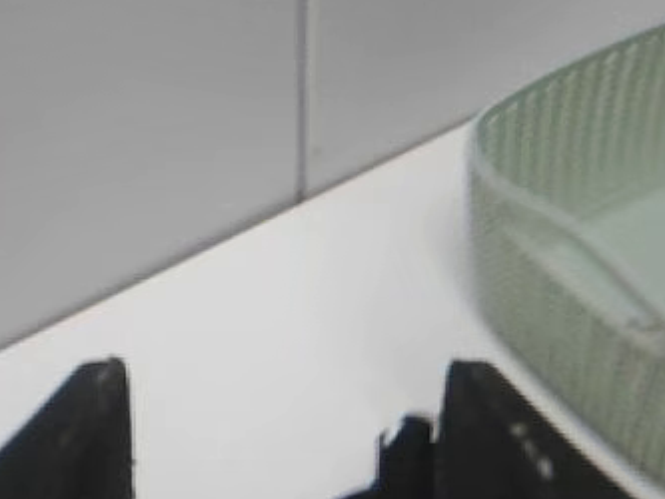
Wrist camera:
**Question:** From this vantage point, how far off is pixel <14, 484>?
**Answer:** 0.088 m

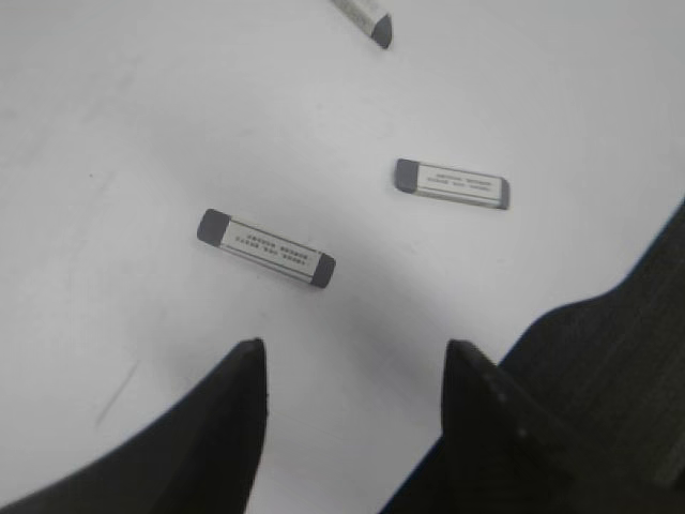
**Question:** From this vantage point, how far off is pixel <373, 314>?
**Answer:** 0.257 m

